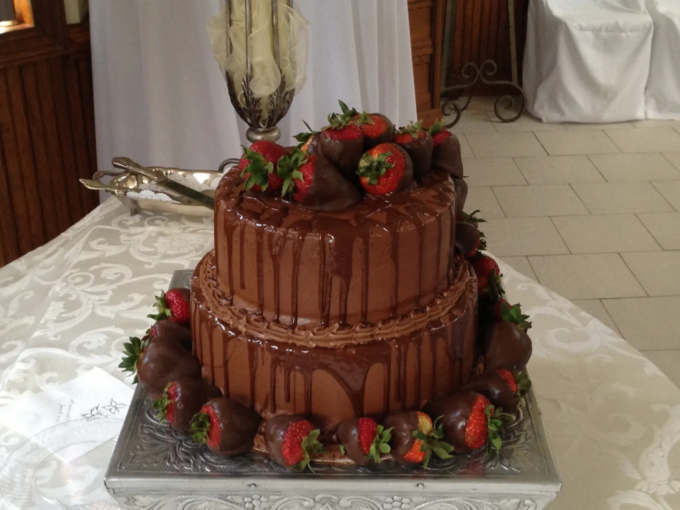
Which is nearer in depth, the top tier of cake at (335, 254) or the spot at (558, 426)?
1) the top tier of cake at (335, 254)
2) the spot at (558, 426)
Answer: 1) the top tier of cake at (335, 254)
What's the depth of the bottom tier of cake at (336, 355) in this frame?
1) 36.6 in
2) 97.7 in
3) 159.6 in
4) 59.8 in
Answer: 1) 36.6 in
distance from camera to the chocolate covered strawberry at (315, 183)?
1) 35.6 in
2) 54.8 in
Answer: 1) 35.6 in
